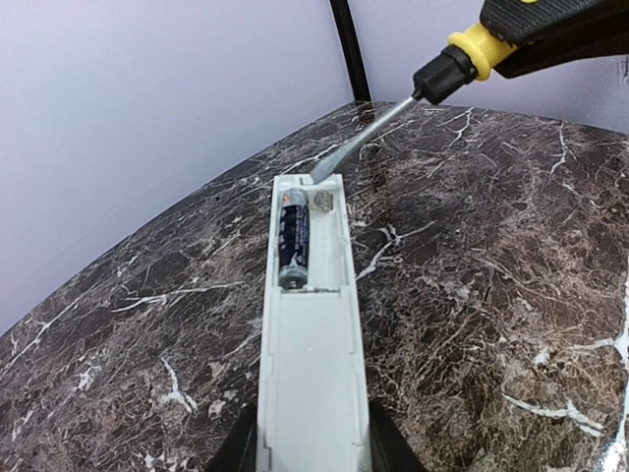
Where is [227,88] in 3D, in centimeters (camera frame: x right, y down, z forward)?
(-14.5, -27.3, 56.9)

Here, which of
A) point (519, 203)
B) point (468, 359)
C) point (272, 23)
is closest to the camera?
point (468, 359)

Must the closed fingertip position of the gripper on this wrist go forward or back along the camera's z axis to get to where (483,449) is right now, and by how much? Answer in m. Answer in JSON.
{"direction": "forward", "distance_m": 0.051}

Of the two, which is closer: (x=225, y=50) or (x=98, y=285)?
(x=98, y=285)

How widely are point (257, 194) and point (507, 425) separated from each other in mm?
405

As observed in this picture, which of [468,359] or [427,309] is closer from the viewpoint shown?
[468,359]

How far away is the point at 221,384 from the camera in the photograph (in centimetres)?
23.0

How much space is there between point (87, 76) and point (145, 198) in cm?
22.7

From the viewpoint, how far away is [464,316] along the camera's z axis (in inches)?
8.68

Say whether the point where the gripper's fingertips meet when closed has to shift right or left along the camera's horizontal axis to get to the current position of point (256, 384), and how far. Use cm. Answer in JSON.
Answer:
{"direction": "left", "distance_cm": 3.8}

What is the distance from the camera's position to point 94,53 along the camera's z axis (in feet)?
1.29

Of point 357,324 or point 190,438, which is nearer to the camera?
point 357,324

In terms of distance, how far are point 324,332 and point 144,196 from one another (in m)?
0.52

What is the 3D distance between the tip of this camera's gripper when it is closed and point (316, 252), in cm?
5.6

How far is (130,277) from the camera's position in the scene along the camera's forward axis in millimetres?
385

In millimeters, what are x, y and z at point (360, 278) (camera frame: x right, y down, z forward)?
(46, 35, 282)

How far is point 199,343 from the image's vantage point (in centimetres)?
27.0

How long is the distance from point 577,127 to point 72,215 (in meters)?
0.81

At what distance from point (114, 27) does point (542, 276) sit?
2.076 feet

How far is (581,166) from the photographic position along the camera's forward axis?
1.031 feet

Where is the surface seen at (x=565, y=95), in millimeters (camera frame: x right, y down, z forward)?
(461, -252, 440)

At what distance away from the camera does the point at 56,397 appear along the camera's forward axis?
0.814 ft

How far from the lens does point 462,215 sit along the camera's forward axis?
31.0 cm

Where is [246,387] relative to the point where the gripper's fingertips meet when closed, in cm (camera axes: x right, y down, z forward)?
(-4.6, 5.4, 13.1)

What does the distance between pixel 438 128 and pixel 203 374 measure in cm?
48.2

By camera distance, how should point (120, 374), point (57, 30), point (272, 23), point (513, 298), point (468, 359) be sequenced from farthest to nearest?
point (272, 23) → point (57, 30) → point (120, 374) → point (513, 298) → point (468, 359)

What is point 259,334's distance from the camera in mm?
262
